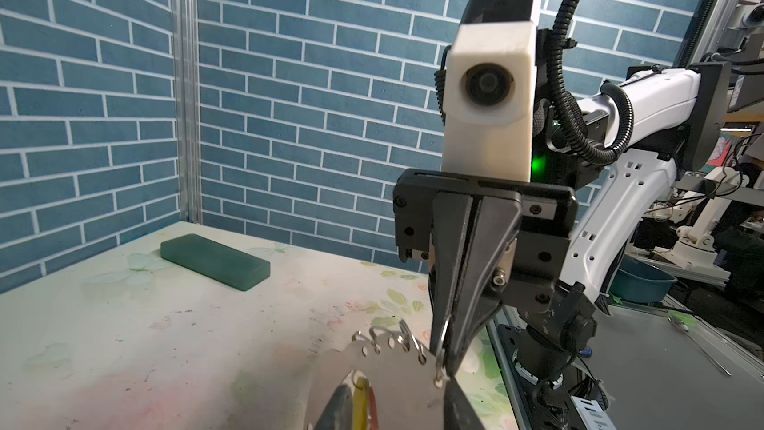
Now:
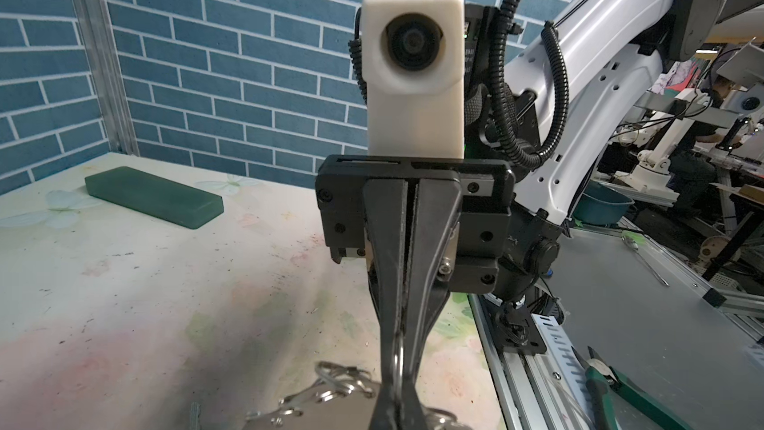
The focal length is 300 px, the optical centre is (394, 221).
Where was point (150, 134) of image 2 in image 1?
[213, 206]
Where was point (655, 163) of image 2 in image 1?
[697, 239]
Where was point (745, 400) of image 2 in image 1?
out of view
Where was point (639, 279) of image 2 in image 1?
[693, 365]
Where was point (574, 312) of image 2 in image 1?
[618, 397]
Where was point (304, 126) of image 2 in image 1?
[342, 201]
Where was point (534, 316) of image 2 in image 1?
[575, 399]
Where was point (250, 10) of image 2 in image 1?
[308, 109]
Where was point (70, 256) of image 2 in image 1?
[141, 311]
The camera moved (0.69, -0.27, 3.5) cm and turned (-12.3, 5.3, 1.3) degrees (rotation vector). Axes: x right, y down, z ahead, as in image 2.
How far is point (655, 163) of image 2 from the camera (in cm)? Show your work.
Match in image 1: (697, 239)
Lens distortion: small
Without the rotation = (697, 239) rotated by (12.3, -5.3, -1.3) degrees = (648, 169)
Disparity in x = 648 − 655 = -7 px, too small to triangulate
Depth ≈ 105.6 cm
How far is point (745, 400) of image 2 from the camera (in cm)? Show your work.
Match in image 1: out of view, so can't triangulate
Depth ≈ 40.3 cm
